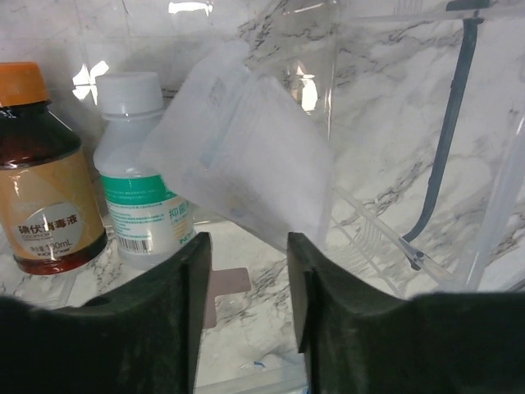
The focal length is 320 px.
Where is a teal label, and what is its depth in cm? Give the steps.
Position in the image: (120, 190)
Edges: (104, 190), (169, 190)
Apparent size = 169 - 104 = 65 px
True size ≈ 3.2 cm
Depth = focal length · true size / apparent size = 320 · 3.2 / 65 = 15.8 cm
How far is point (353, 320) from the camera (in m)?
0.045
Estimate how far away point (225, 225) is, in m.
0.229
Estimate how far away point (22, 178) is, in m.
0.141
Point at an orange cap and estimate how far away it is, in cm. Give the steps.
Position in the image: (22, 86)
Edges: (24, 62), (24, 103)
Apparent size = 103 - 62 = 41 px
True size ≈ 1.7 cm
Depth = focal length · true size / apparent size = 320 · 1.7 / 41 = 13.3 cm
